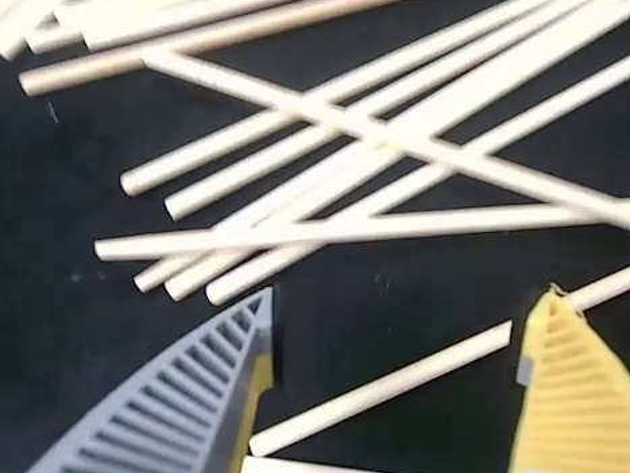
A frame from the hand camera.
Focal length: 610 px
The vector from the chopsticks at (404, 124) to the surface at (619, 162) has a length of 3 in.
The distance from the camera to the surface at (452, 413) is 7 in.
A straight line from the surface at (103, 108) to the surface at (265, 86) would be 2 in long.
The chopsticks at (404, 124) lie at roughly 8 in from the camera.
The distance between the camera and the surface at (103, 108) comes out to 8 in.
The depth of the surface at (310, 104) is 8 in.
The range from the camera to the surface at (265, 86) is 8 in.
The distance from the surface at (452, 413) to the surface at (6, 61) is 7 in.
